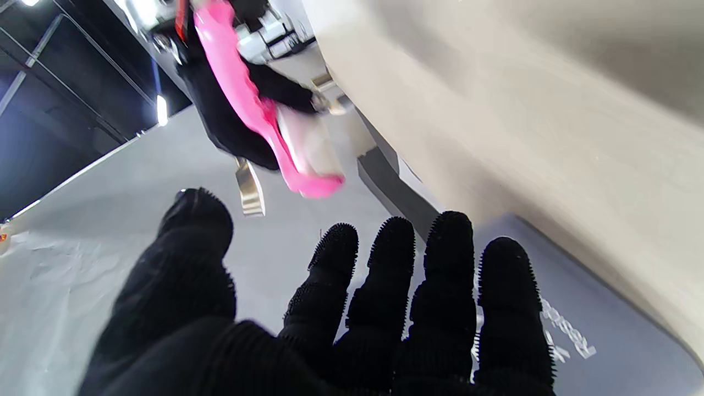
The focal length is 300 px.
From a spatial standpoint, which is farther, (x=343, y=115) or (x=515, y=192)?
(x=343, y=115)

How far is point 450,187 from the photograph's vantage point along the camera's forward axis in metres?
0.450

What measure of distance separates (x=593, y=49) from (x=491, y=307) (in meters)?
0.154

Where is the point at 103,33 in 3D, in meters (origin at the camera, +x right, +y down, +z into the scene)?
(-3.433, -2.455, 4.227)

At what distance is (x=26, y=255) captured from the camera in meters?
0.869

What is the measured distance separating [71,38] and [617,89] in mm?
5621

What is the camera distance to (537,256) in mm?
273

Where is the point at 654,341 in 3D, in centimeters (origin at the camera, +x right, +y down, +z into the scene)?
(21.4, 9.4, 20.3)

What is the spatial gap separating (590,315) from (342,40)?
559 millimetres

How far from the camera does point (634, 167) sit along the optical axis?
0.169 m

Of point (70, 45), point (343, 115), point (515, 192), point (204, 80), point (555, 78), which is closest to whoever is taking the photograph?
point (555, 78)

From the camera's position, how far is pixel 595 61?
0.159 m

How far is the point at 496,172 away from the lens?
30.9 cm

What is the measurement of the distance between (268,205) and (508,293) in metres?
0.746

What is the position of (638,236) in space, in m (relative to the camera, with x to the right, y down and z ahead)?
(0.188, 0.020, 0.189)

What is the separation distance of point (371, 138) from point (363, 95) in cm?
20.4

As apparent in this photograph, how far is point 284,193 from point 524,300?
29.55 inches

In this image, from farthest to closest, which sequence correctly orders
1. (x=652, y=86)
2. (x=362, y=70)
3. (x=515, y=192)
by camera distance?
(x=362, y=70) → (x=515, y=192) → (x=652, y=86)

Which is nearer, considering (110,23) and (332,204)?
(332,204)

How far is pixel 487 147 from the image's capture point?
30.1 cm

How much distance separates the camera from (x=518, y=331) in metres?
0.092

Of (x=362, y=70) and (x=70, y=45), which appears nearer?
(x=362, y=70)

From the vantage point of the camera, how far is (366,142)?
83.6 cm
